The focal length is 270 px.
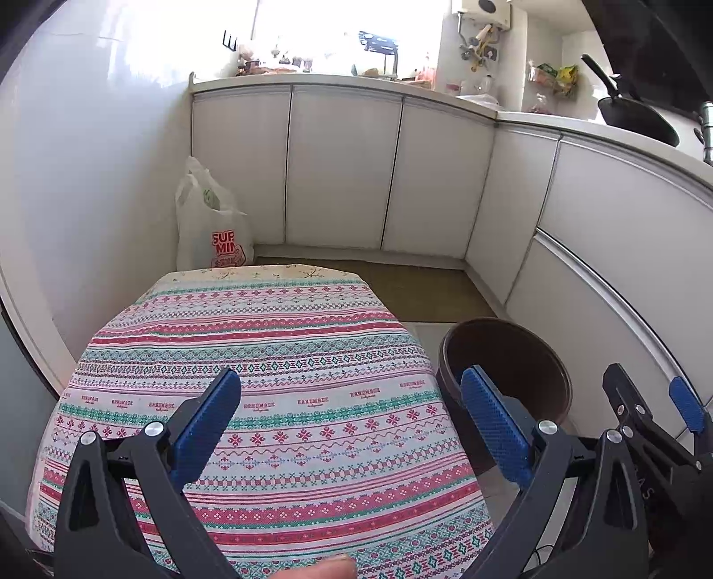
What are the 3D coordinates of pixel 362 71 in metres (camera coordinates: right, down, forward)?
(0.058, -1.142, 1.065)

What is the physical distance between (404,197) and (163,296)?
921 millimetres

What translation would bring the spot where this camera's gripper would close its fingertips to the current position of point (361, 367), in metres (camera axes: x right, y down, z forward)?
(0.015, 0.074, 0.271)

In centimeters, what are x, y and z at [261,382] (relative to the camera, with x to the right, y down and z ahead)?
(-12.6, 12.3, 35.9)

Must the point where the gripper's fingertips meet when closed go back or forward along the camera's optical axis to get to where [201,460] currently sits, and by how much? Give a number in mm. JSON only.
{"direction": "back", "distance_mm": 64}

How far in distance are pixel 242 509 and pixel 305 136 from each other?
1.058 metres

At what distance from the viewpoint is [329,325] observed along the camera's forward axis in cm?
47.9

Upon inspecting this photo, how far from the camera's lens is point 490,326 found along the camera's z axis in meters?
0.494

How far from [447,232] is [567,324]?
2.267 feet

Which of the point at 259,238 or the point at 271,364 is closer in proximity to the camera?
the point at 271,364

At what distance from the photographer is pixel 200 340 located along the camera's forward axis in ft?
1.340

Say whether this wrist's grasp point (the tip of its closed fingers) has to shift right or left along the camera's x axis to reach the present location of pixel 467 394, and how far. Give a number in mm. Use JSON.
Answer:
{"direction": "right", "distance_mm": 50}

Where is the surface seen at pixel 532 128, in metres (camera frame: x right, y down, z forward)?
(0.620, -0.569, 0.658)

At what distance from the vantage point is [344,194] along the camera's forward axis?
103.0 cm

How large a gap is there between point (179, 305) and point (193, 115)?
82.8 centimetres

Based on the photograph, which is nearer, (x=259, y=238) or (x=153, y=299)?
(x=153, y=299)

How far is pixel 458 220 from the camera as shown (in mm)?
1111

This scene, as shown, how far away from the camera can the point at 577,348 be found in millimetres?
528

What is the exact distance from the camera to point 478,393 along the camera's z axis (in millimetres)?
95

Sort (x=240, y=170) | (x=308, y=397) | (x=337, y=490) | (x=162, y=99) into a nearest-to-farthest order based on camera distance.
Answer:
(x=337, y=490), (x=308, y=397), (x=162, y=99), (x=240, y=170)

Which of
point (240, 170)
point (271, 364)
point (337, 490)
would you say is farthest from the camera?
point (240, 170)

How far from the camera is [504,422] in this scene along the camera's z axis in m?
0.073

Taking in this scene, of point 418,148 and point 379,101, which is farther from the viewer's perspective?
point 418,148

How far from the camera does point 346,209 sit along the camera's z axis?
1.067m

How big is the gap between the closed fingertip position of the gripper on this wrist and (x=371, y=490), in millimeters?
220

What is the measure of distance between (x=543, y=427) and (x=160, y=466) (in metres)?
0.109

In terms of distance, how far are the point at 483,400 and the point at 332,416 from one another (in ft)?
0.916
